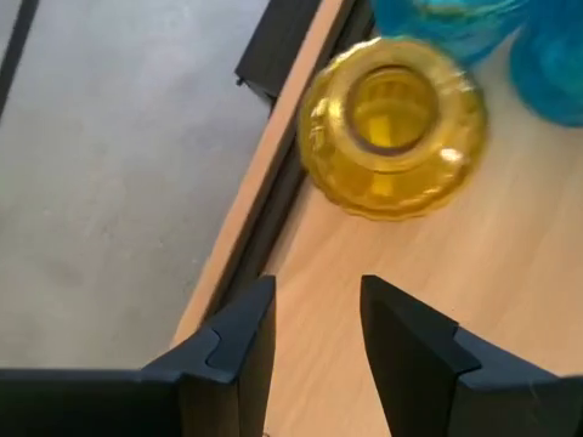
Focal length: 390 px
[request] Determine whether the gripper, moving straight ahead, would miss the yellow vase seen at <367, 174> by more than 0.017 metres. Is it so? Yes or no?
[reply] yes
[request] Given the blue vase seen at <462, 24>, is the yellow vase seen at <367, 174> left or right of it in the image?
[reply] left
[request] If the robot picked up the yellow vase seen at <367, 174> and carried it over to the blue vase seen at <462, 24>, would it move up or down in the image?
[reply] up
